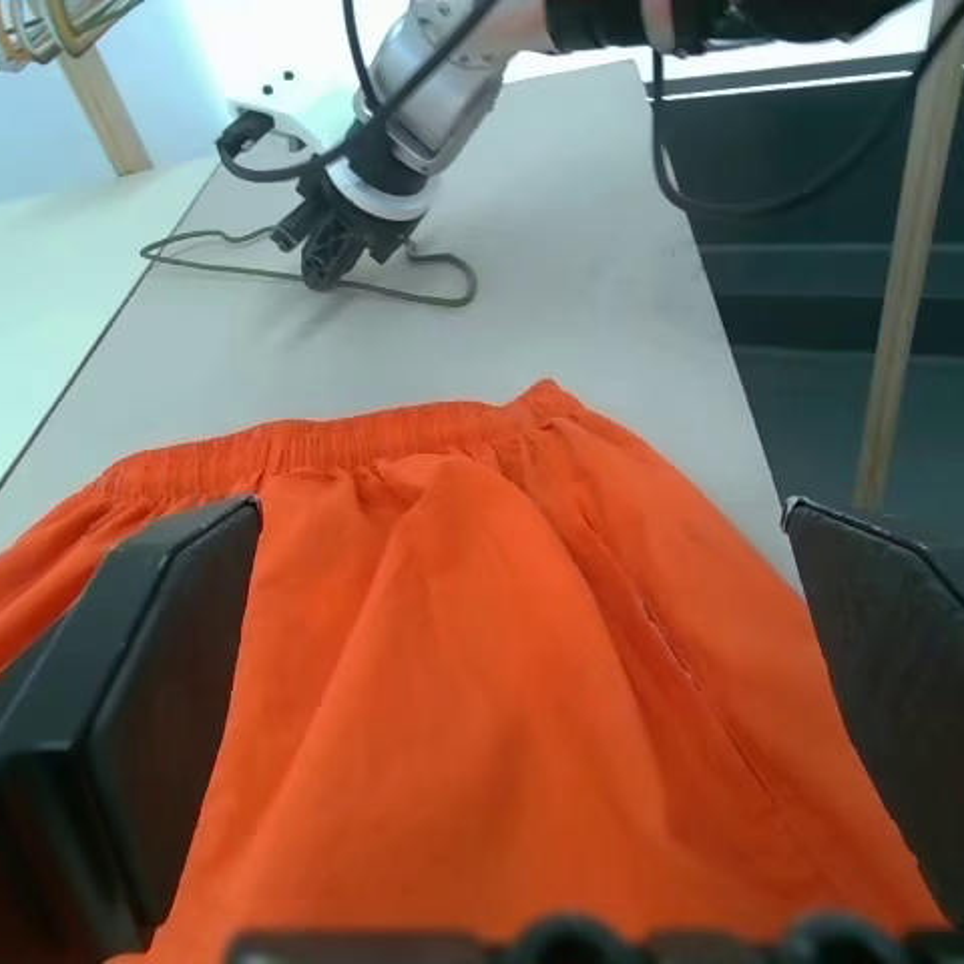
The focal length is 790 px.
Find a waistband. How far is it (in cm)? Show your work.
Position in the image: (193, 470)
Opposite edges: (100, 489), (568, 395)
Span in pixels = sqrt((568 - 100)^2 + (489 - 395)^2) = 477 px
Real span ≈ 22.4 cm
Depth = focal length * real span / span in pixels = 790 * 22.4 / 477 = 37.1 cm
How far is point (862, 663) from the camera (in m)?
0.086
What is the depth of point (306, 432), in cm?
36.6
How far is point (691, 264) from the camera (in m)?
0.426
